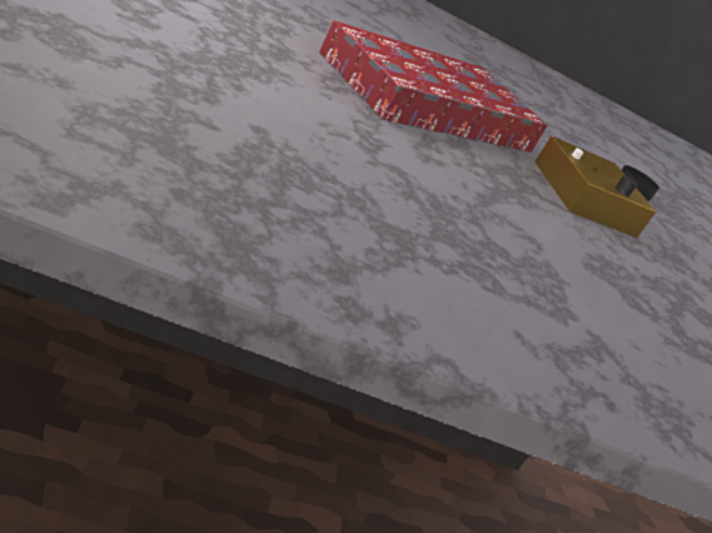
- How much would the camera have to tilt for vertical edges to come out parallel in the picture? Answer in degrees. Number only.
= 28
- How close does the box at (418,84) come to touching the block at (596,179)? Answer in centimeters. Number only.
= 2.3
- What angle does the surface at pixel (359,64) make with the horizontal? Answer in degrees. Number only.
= 90
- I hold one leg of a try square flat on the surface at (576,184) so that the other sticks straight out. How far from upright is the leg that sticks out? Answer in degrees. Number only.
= 90
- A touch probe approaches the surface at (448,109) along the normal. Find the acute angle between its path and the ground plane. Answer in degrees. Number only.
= 0
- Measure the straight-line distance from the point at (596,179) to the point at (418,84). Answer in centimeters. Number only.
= 22.2
